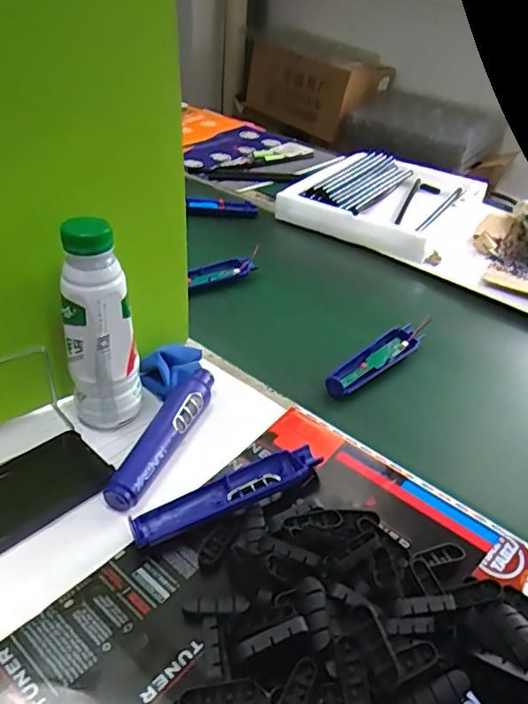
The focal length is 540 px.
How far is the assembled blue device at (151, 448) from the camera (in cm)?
50.9
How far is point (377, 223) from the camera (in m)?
1.014
